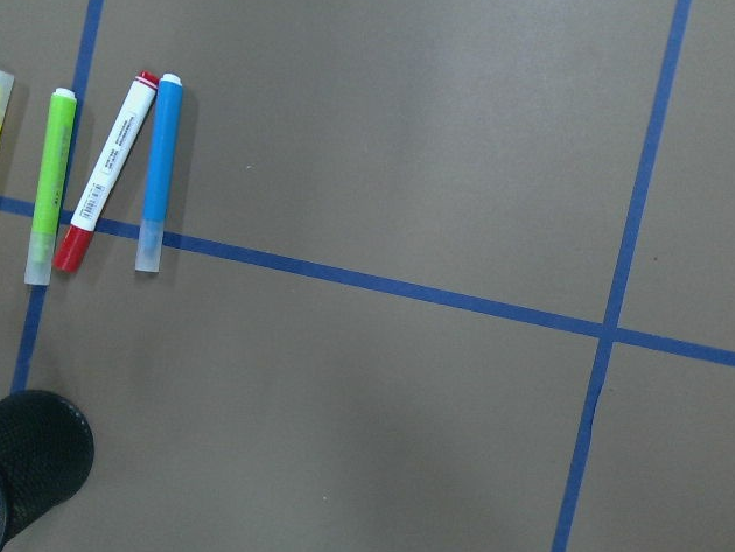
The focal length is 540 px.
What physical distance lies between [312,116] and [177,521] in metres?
0.297

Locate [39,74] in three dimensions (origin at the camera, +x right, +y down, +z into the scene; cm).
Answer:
(-22.8, -14.0, 37.2)

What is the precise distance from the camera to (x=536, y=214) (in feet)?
1.219

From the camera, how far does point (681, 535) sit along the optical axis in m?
0.374

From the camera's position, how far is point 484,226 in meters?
0.372

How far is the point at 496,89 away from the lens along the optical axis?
37.0 centimetres

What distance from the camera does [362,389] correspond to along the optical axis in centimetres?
37.4

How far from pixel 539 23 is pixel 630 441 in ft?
0.971

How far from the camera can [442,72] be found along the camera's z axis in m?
0.370

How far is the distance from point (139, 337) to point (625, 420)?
0.343m

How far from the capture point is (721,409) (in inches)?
14.67

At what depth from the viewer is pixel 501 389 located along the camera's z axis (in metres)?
0.373

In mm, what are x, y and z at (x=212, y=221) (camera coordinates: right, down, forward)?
(-107, -38, 373)

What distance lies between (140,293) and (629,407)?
348 millimetres

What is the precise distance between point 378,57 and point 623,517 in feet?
1.186

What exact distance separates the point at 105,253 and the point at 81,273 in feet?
0.072

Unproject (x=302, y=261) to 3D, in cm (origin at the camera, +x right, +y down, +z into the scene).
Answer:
(-4.5, -1.0, 37.3)

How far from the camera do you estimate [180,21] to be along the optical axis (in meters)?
0.371
